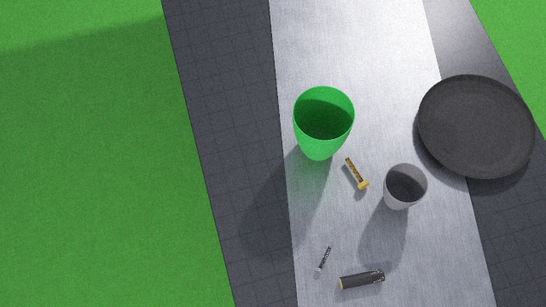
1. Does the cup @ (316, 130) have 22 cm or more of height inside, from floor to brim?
no
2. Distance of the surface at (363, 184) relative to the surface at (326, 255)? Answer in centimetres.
13
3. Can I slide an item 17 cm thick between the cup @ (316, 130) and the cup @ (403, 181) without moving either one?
no
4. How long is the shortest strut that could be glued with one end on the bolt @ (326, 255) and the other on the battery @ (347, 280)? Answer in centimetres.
3
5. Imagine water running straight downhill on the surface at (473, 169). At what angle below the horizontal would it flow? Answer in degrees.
17
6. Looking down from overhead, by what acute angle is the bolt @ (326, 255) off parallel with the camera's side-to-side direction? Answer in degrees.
63
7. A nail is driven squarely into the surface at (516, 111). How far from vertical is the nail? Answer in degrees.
19
